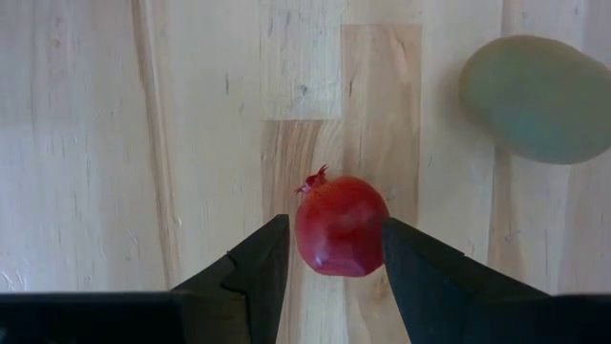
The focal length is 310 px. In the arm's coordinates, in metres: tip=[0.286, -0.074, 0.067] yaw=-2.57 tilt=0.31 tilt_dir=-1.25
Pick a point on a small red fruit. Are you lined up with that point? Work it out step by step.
Small red fruit: at (341, 226)
Going straight down, the gripper lands at: (328, 217)
Error right in the image ≈ 0.005 m
Error up in the image ≈ -0.003 m
Image right, in the arm's axes = (cos(yaw), sin(yaw)) = (cos(-2.57), sin(-2.57)) = (-0.841, -0.541)
Image up, in the arm's axes = (-sin(yaw), cos(yaw)) = (0.541, -0.841)
Move = error right × image right + error up × image up = 0.005 × (-0.841, -0.541) + (-0.003) × (0.541, -0.841) = (-0.006, 0.000) m
Goal = tip + move = (0.286, -0.074) + (-0.006, 0.000) = (0.280, -0.074) m
Distance to move = √((-0.006)² + 0.000²) = 0.006 m
Lined up (within 0.02 m)? 0.006 < 0.02, so yes
